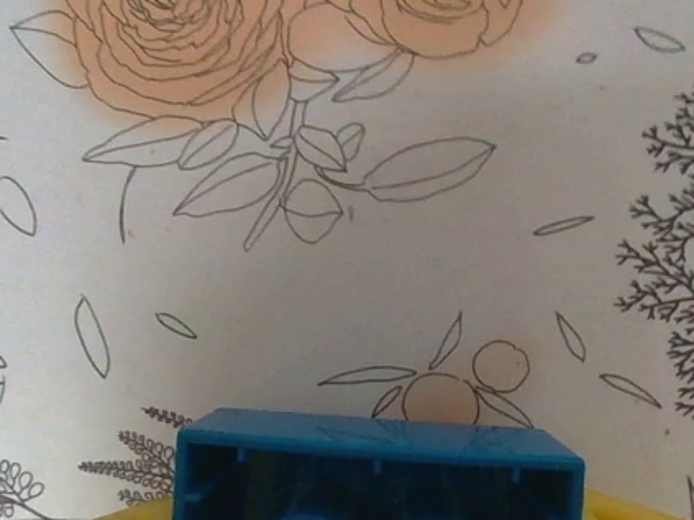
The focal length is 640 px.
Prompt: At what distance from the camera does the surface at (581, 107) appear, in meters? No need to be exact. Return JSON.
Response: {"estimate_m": 0.10}

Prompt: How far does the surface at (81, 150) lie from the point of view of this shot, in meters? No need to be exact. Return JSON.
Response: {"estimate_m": 0.10}

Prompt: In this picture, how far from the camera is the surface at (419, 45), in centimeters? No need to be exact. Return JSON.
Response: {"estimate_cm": 10}

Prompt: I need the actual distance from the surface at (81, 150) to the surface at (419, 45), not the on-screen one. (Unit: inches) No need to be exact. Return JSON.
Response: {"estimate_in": 2}

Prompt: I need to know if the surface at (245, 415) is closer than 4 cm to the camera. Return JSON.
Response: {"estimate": false}

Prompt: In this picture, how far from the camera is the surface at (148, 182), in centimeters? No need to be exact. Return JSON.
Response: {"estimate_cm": 10}

